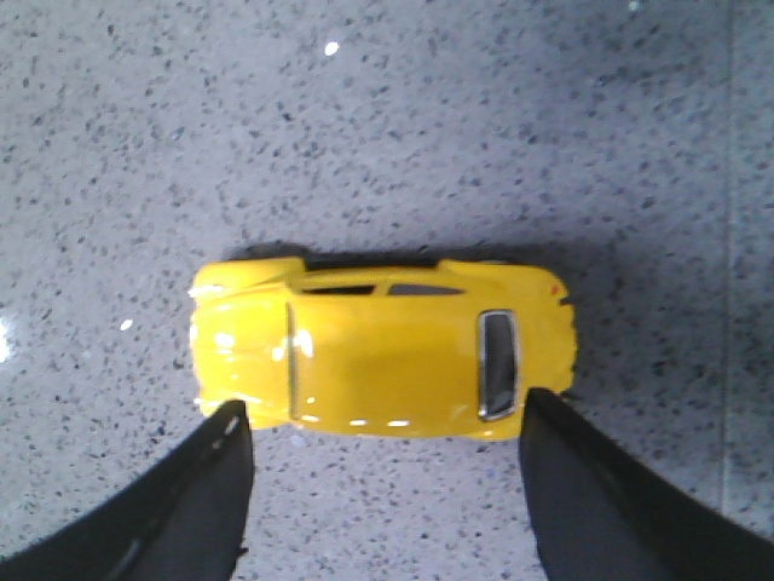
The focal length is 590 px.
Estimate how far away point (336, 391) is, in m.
0.141
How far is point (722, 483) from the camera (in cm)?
16.3
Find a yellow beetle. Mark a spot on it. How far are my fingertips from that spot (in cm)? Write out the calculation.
Where the fingertips would meet: at (398, 440), depth: about 11.7 cm
Yellow beetle: at (402, 351), depth: about 13.6 cm
Forward = object depth - fingertip depth = 13.6 - 11.7 = 1.9 cm
Right of the fingertips: about 0.1 cm
Down from the fingertips: about -1.5 cm
Distance = sqrt(forward^2 + right^2 + down^2) = sqrt(1.9^2 + 0.1^2 + (-1.5)^2) = 2.4 cm
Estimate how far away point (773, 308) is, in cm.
15.7
